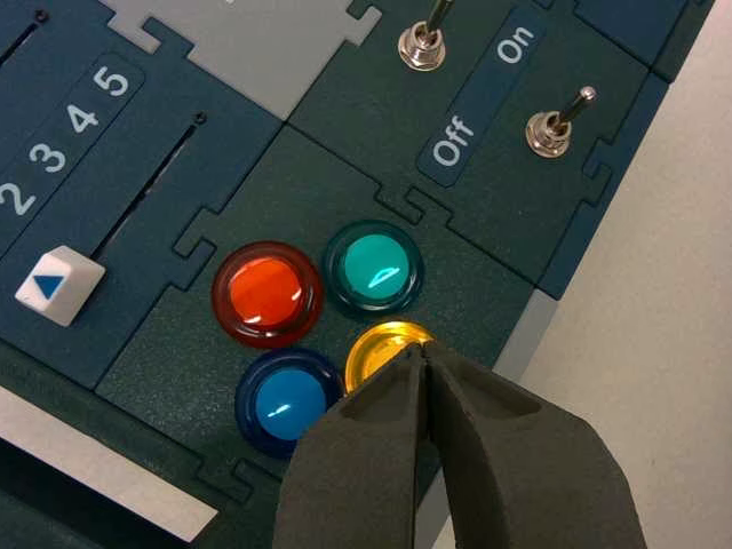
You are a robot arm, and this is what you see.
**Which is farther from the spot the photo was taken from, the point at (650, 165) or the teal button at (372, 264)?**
the point at (650, 165)

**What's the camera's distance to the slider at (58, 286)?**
around 13.3 centimetres

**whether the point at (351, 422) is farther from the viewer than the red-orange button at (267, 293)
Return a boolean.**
false

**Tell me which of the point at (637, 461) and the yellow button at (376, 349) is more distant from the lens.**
the point at (637, 461)

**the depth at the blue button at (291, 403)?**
around 14.3 centimetres

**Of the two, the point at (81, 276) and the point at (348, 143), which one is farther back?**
the point at (348, 143)

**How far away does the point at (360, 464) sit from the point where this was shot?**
around 7.4 centimetres

